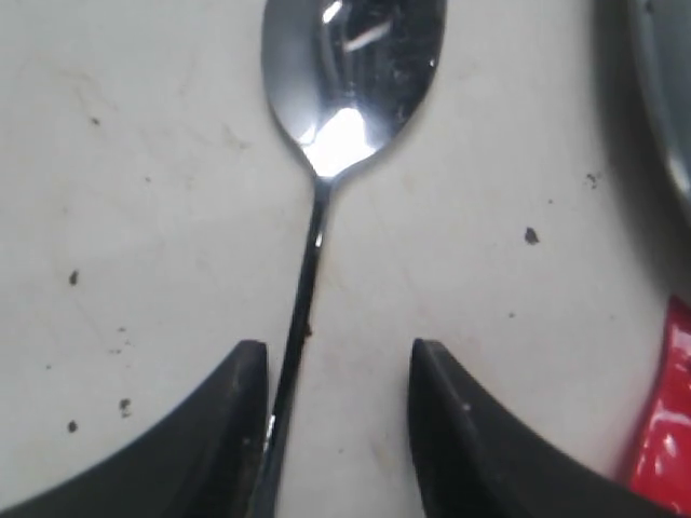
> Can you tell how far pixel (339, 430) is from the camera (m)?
0.13
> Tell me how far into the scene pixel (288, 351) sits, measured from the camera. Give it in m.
0.13
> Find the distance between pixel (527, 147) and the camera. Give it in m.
0.13
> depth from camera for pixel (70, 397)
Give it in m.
0.13
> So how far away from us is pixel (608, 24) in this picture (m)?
0.13
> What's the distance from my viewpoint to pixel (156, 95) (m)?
0.12
